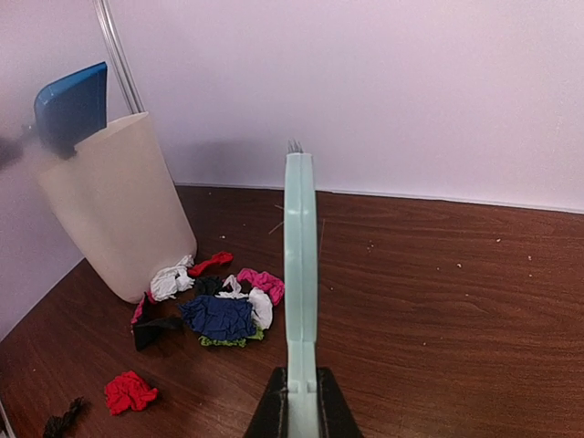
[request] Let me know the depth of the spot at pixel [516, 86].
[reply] 37.1 cm
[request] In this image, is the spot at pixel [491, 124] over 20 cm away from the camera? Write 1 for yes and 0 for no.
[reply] 1
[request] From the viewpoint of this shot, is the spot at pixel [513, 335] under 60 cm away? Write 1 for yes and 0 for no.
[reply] 1
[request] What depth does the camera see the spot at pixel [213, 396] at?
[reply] 30.7 cm
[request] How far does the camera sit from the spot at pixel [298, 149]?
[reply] 63.6 cm
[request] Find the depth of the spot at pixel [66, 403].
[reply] 30.6 cm
